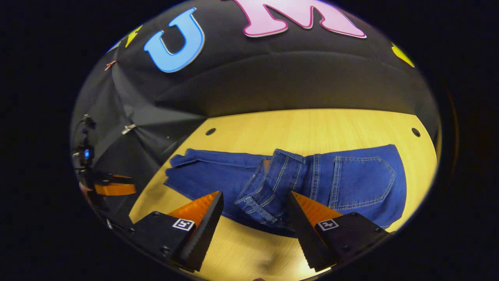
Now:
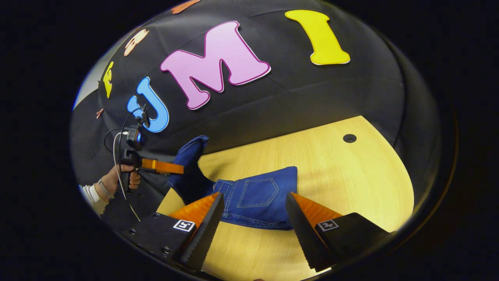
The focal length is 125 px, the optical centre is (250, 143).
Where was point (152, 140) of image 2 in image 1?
[162, 86]
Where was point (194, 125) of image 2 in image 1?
[240, 62]
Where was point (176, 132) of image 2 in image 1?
[203, 71]
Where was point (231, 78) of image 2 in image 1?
[324, 22]
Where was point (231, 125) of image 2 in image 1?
[301, 73]
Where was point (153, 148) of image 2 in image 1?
[159, 100]
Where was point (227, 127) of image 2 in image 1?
[294, 74]
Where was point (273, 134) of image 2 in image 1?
[345, 104]
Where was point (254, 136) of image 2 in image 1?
[324, 98]
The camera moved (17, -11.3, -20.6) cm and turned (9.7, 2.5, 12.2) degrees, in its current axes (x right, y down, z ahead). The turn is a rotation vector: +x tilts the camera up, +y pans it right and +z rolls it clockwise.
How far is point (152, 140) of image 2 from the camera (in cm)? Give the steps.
Same point in image 1: (162, 86)
Lens distortion: too large to triangulate
Depth ≈ 66.6 cm
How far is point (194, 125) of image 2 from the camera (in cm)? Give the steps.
Same point in image 1: (240, 62)
Lens distortion: too large to triangulate
Depth ≈ 54.6 cm
